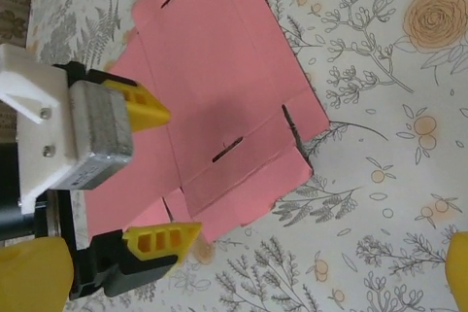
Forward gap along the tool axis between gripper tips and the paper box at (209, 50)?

About 28.4 centimeters.

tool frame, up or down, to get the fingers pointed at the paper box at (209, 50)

It's down.

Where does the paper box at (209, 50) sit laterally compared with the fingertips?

My estimate is 4.2 centimeters left.

